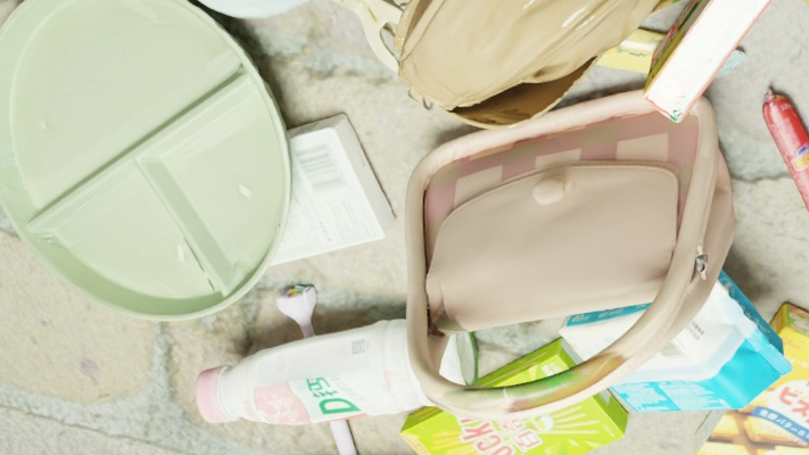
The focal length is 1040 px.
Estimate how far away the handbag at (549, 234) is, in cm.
57.3
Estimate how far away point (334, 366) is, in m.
0.708
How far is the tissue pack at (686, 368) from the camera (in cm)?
66.6
